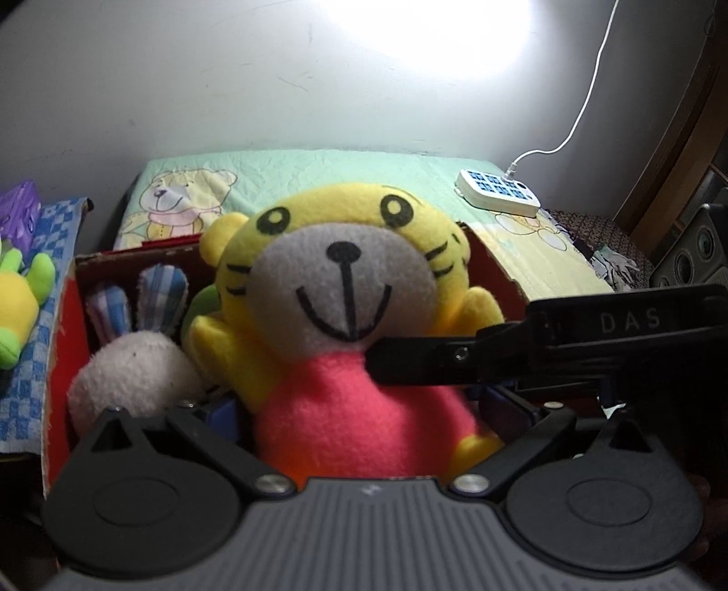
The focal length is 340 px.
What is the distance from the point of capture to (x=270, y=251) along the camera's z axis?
0.379ft

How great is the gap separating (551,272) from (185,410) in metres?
0.541

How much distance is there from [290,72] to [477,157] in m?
0.482

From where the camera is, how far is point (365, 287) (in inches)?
4.63

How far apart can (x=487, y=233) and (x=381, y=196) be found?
0.428 m

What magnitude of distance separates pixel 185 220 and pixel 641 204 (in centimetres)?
165.2

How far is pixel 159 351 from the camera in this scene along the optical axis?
5.20 inches

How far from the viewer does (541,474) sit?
5.8 centimetres

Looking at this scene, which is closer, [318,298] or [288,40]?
[318,298]

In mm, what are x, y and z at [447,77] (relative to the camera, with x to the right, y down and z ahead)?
(142, -445, 552)

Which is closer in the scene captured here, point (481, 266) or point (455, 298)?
point (455, 298)

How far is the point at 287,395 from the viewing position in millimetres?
111

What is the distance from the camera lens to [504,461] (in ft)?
0.216

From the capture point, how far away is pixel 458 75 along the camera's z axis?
555 millimetres

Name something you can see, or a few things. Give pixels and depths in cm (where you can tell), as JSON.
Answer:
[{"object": "white power strip", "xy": [498, 198], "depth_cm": 55.8}, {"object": "open red cardboard box", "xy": [62, 318]}, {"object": "blue checked cloth", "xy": [62, 233]}]

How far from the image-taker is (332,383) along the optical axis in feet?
0.359

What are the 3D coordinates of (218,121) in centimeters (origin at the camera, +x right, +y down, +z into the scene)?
(-26.3, -30.5, 46.6)
